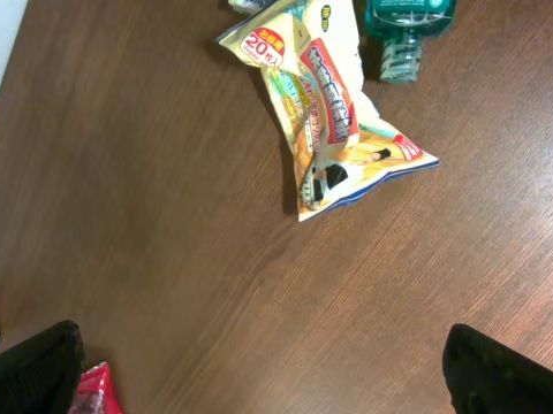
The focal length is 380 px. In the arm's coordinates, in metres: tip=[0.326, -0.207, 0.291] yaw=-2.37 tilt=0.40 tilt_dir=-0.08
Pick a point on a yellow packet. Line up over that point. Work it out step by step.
Yellow packet: at (296, 40)
Where the gripper would land: (343, 204)
Error right in the image ≈ -0.037 m
Error up in the image ≈ 0.142 m
Image right, in the arm's axes = (cos(yaw), sin(yaw)) = (cos(-2.37), sin(-2.37)) = (-0.717, -0.697)
Image up, in the arm's axes = (-sin(yaw), cos(yaw)) = (0.697, -0.717)
Move = error right × image right + error up × image up = -0.037 × (-0.717, -0.697) + 0.142 × (0.697, -0.717) = (0.126, -0.076) m
Goal = tip + move = (0.326, -0.207) + (0.126, -0.076) = (0.452, -0.283) m
Length of the move = √(0.126² + (-0.076)²) = 0.147 m
Already lined up (within 0.02 m)? 0.147 ≥ 0.02, so no
